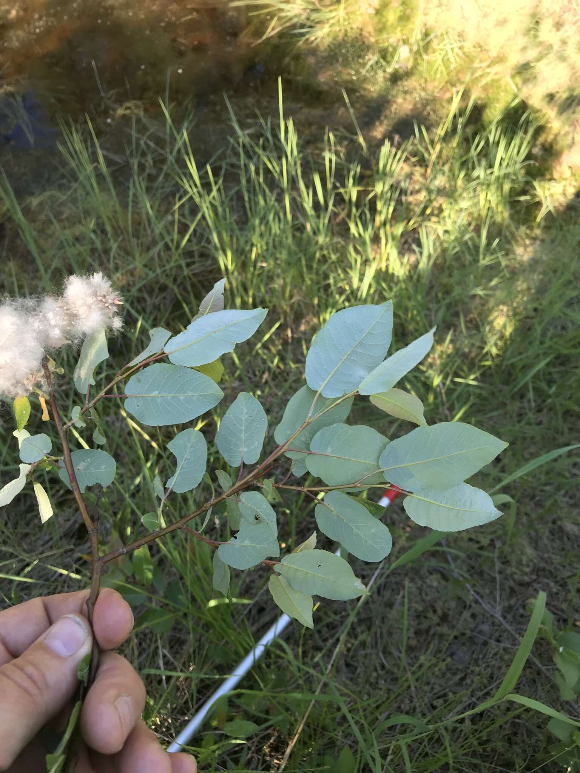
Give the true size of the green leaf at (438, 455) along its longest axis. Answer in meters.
It's about 0.055 m long.
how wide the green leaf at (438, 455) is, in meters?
0.027 m
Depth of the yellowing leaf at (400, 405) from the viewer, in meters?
Its depth is about 0.266 m.
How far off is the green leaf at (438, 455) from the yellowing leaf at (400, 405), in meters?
They're about 0.027 m apart.
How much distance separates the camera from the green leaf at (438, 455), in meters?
Somewhere near 0.261 m.
